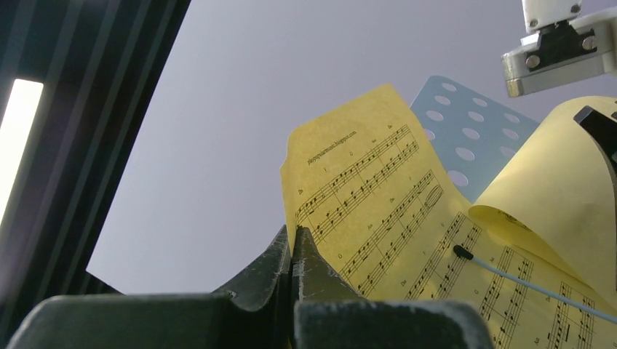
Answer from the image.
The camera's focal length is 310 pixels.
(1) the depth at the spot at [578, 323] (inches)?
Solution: approx. 8.3 inches
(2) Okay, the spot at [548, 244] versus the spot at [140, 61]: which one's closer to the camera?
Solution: the spot at [548, 244]
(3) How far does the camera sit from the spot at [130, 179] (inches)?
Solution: approx. 27.0 inches
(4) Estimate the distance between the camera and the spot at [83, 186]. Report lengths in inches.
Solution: approx. 62.5 inches
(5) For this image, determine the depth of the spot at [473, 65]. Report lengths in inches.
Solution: approx. 17.0 inches
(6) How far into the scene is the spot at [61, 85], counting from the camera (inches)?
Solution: approx. 49.8 inches
